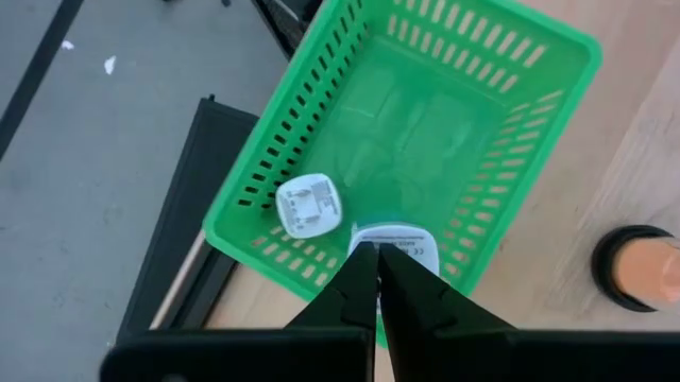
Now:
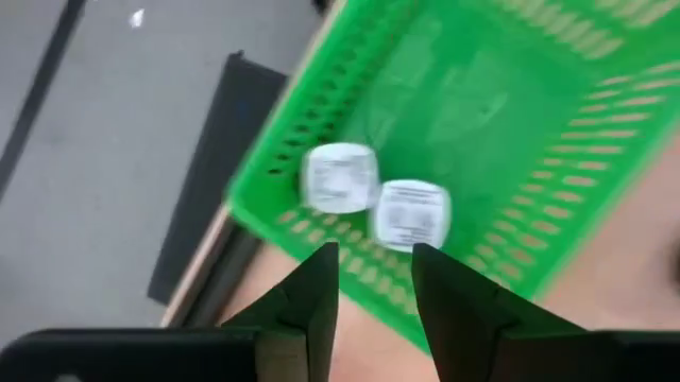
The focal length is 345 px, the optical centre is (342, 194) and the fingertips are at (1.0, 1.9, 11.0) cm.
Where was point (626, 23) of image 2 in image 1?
[518, 64]
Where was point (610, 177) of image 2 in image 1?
[516, 183]
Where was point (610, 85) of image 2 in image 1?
[516, 112]
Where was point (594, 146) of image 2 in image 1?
[508, 163]
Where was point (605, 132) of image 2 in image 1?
[514, 148]
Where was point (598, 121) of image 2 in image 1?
[509, 141]
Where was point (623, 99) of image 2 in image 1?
[524, 123]
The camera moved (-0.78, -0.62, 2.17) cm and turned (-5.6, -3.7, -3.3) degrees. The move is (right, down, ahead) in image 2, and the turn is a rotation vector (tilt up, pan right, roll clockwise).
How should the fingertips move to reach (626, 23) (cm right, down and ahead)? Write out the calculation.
In image 1: (518, 64)
Lens distortion: small
With the camera's turn undone = (518, 64) rotated by (5.6, 3.7, 3.3) degrees = (564, 30)
Shift in x = 564 - 626 = -62 px
Pixels from centre = 564 - 342 = 222 px
Depth = (focal length * move right - pixels from centre * move ahead) / shift = (345 * (-0.78) - 222 * 2.17) / (-62) = (-269.1 - 481.74) / (-62) = -750.84 / (-62) = 12.1 cm
Right of the camera ≈ 10.1 cm
Down from the camera ≈ -6.1 cm
Offset = (right, down, depth) - fingertips = (10.1, -6.1, 12.1) - (1.0, 1.9, 11.0) = (9.1, -8.0, 1.1) cm
Between the fingers? no
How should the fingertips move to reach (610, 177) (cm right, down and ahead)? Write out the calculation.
In image 1: (516, 183)
Lens distortion: small
With the camera's turn undone = (516, 183) rotated by (5.6, 3.7, 3.3) degrees = (548, 159)
Shift in x = 548 - 610 = -62 px
Pixels from centre = 548 - 342 = 206 px
Depth = (focal length * move right - pixels from centre * move ahead) / shift = (345 * (-0.78) - 206 * 2.17) / (-62) = (-269.1 - 447.02) / (-62) = -716.12 / (-62) = 11.6 cm
Right of the camera = (x - centre x) * depth / focal length = (610 - 342) * 11.6 / 345 = 9.0 cm
Down from the camera = (y - centre y) * depth / focal length = (177 - 194) * 11.6 / 345 = -0.6 cm
Offset = (right, down, depth) - fingertips = (9.0, -0.6, 11.6) - (1.0, 1.9, 11.0) = (8.0, -2.5, 0.6) cm
Between the fingers? no
